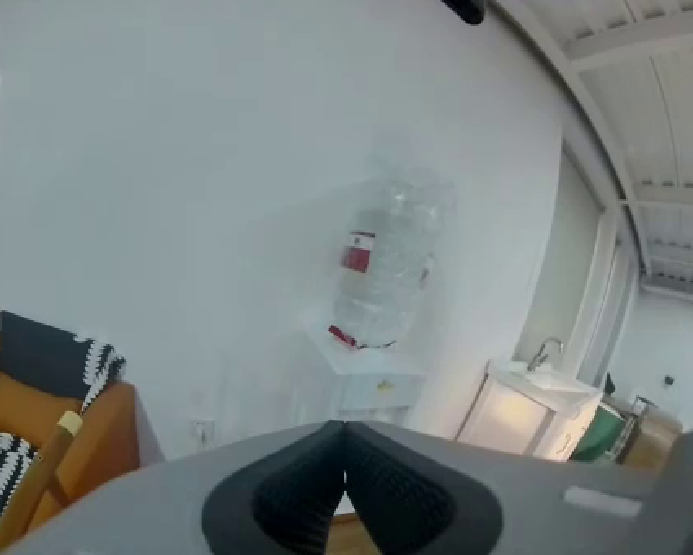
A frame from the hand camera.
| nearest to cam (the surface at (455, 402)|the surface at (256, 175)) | surface at (256, 175) |
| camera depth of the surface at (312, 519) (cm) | 6.4 |
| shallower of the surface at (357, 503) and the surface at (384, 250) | surface at (357, 503) |
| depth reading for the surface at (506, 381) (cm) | 109.1 |
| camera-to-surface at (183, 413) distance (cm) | 67.4 |
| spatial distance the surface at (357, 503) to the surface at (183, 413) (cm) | 90.5 |
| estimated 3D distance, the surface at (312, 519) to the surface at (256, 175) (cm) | 77.6 |
